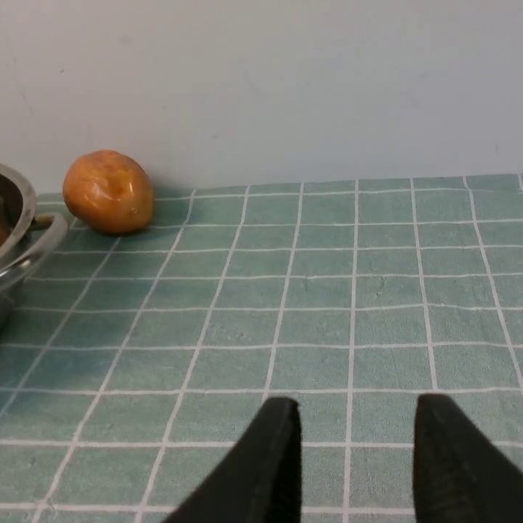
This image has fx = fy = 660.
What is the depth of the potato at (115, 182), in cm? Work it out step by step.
Actual size ~ 6.4 cm
Edge pixels: (93, 228), (129, 157)
Size in the image = sqrt((129 - 93)**2 + (228 - 157)**2) = 80 px
Depth = focal length * actual size / size in the image = 660 * 6.4 / 80 = 52.8 cm
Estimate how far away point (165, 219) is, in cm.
57.3
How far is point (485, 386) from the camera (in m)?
0.351
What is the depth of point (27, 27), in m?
0.533
